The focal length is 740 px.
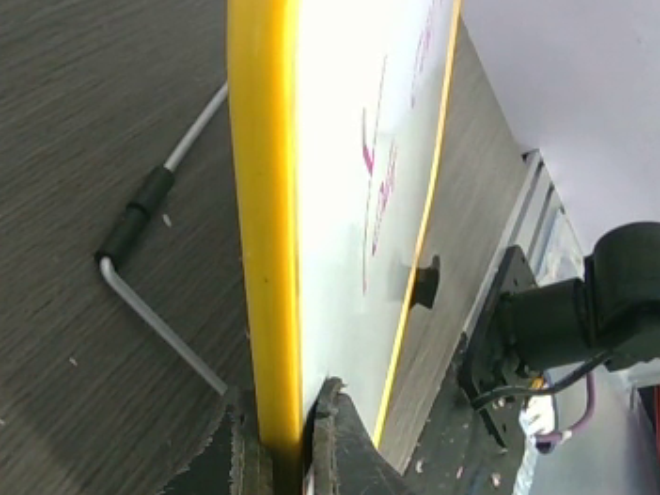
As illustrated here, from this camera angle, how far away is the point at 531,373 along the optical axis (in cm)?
55.8

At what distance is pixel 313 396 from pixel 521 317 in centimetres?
44.7

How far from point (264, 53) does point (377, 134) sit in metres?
0.08

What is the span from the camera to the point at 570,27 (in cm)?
74.1

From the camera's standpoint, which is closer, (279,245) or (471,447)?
(279,245)

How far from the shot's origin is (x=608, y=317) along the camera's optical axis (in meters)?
0.49

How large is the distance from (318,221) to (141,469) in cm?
17.7

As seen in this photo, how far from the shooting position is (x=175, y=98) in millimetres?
336

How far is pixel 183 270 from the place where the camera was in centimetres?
30.5

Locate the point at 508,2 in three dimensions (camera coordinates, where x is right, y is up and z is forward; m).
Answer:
(0.174, 0.237, 0.749)

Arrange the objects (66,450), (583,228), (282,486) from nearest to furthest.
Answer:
(282,486)
(66,450)
(583,228)

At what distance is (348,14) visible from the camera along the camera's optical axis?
0.11m

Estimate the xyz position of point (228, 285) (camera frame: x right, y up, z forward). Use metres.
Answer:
(-0.045, -0.017, 0.327)

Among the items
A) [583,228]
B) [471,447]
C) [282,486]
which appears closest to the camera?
[282,486]

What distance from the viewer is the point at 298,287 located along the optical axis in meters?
0.10

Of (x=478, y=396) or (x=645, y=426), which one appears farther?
(x=645, y=426)

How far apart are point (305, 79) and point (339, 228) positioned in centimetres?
4.5

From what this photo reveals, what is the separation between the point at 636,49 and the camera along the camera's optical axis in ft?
2.40

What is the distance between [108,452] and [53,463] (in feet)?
0.07

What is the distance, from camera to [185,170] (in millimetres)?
327

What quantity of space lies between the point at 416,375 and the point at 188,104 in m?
0.21

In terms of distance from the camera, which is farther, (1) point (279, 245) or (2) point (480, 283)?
(2) point (480, 283)

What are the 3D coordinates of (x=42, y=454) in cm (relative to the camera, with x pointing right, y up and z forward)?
(-9.1, -6.5, 22.5)
